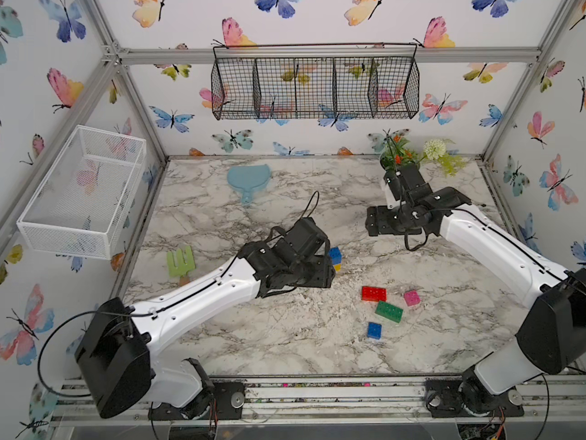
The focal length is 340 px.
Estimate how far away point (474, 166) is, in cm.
121.3
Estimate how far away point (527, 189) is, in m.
1.06
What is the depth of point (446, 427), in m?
0.72
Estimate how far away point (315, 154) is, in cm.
128.5
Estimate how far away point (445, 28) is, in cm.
92.2
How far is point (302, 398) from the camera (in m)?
0.77
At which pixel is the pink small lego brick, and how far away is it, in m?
(412, 297), 0.886 m
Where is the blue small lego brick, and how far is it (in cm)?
(374, 331), 83.7 cm
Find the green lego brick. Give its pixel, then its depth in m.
(392, 313), 0.864 m
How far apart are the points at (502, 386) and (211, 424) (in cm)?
58.4
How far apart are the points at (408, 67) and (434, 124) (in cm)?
28.1
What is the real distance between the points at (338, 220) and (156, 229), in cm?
55.8
